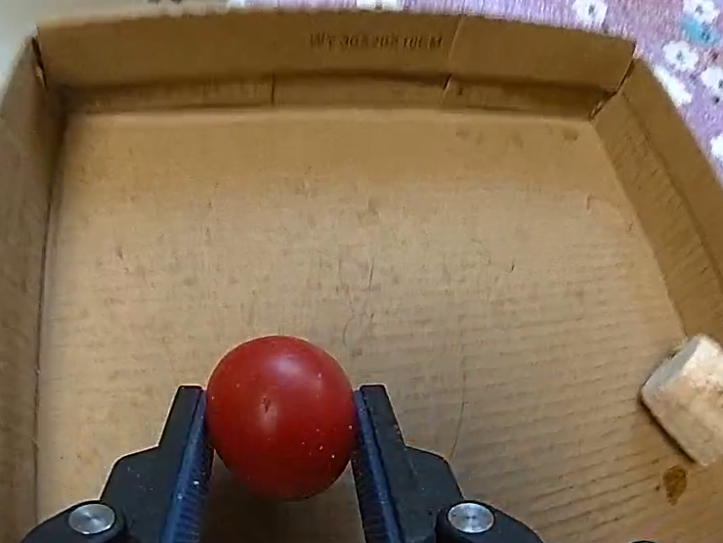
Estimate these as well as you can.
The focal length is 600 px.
The physical width of the red tomato at 278,399 comes out to 2.7 centimetres.
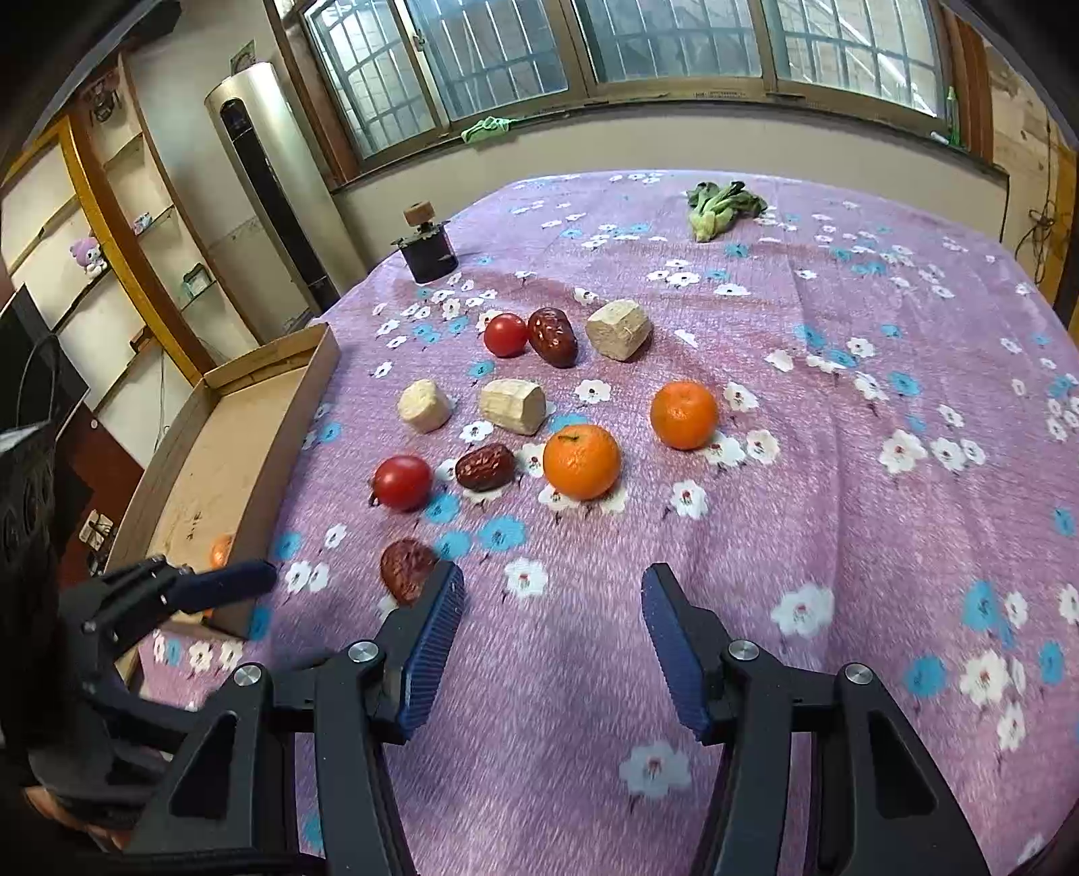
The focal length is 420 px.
The physical width of the date at 552,339 comes out to 2.8 centimetres.
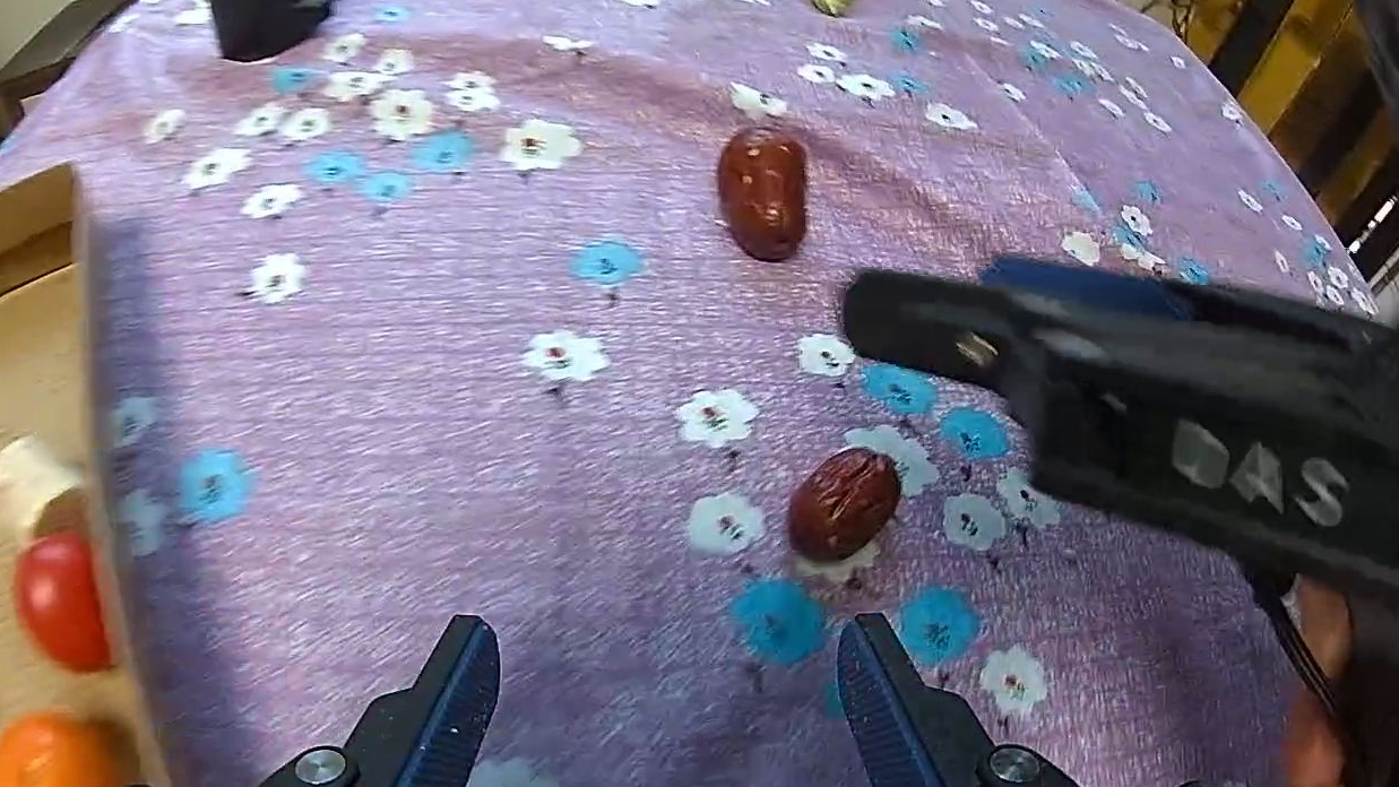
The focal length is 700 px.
The physical width of the wrinkled red date at 848,494 comes out to 2.2 centimetres.
